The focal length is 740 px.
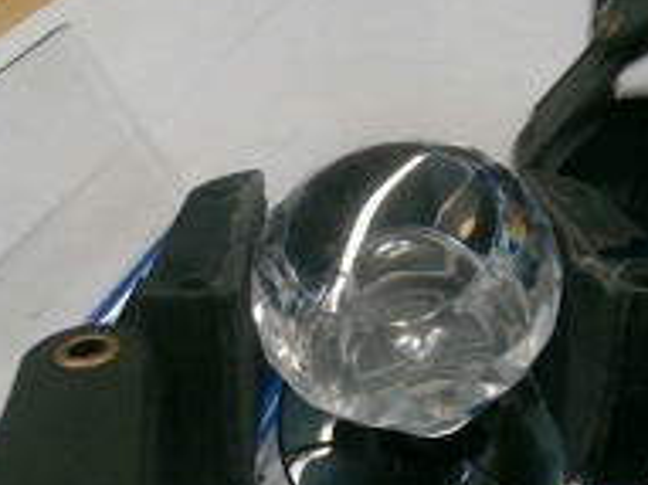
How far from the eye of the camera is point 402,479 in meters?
0.111

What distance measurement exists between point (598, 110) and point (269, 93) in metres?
0.221

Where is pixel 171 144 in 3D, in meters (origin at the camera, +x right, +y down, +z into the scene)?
(-0.074, -0.048, 0.367)

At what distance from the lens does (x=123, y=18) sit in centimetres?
46.4

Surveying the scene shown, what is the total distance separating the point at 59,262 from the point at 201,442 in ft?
0.823

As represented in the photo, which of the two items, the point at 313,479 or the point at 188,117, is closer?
the point at 313,479

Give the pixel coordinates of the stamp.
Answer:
[408,306]

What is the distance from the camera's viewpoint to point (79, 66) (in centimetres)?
27.5

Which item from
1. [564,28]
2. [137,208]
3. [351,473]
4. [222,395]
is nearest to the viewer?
[222,395]

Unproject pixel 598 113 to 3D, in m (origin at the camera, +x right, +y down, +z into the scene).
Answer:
(0.074, -0.034, 0.196)

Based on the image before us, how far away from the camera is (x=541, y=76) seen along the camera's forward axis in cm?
37.1

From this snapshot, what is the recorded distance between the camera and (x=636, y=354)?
0.262ft

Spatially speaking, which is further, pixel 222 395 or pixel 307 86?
pixel 307 86

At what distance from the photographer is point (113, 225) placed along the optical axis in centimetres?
32.9

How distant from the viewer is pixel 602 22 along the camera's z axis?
0.202 m

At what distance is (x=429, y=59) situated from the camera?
0.393 m

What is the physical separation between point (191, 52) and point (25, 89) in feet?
0.584

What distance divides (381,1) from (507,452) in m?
0.377
